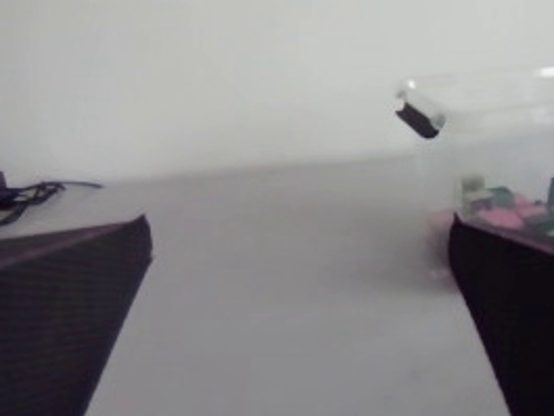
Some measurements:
Question: What distance is the surface at (203, 249) from the camera at, in centimetres? Reply in plain English.
Answer: I'd estimate 56.9 centimetres.

Question: What distance is the surface at (398, 185) from the camera at, in centimetres? Reply in plain English.
Answer: I'd estimate 68.3 centimetres.

Question: What distance is the surface at (377, 241) from the camera at, in centimetres? Reply in plain English.
Answer: I'd estimate 53.7 centimetres.

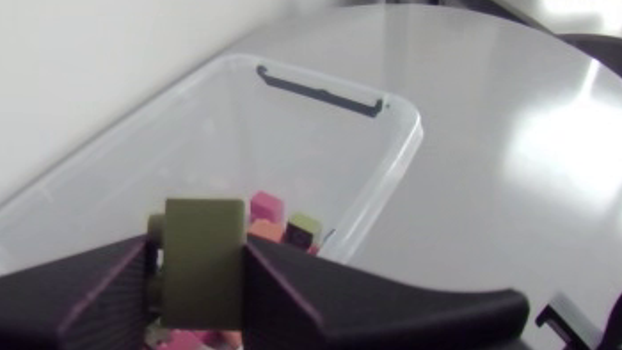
Question: What distance is the surface at (237, 148) from the camera at, in centimetres? Reply in plain English.
Answer: I'd estimate 39.3 centimetres.

Question: What distance is the surface at (38, 61) from the camera at, in centimetres? Reply in plain English.
Answer: I'd estimate 42.6 centimetres.

Question: What distance is the surface at (477, 64) from the camera at, in centimetres? Reply in plain English.
Answer: I'd estimate 70.0 centimetres.

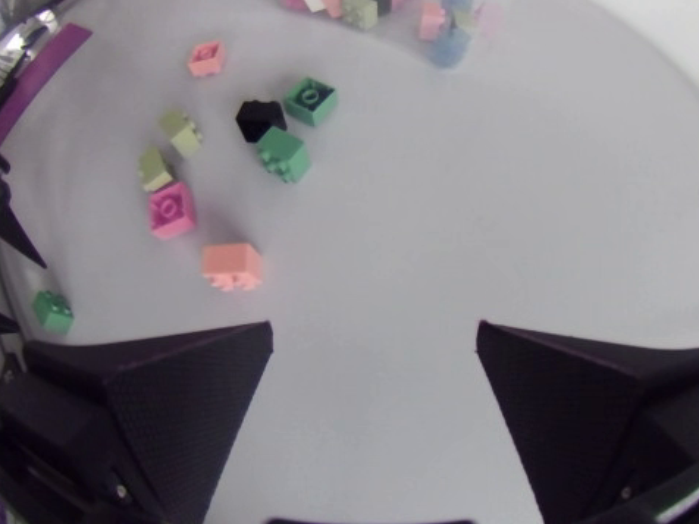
Question: What distance is the surface at (554, 85) from the camera at, in centimetres? Reply in plain English.
Answer: I'd estimate 26.4 centimetres.

Question: What distance is the surface at (156, 163) from the camera at, in centimetres? Reply in plain English.
Answer: I'd estimate 22.0 centimetres.

Question: What distance is the surface at (248, 168) from the camera at, in centimetres? Reply in plain English.
Answer: I'd estimate 24.9 centimetres.

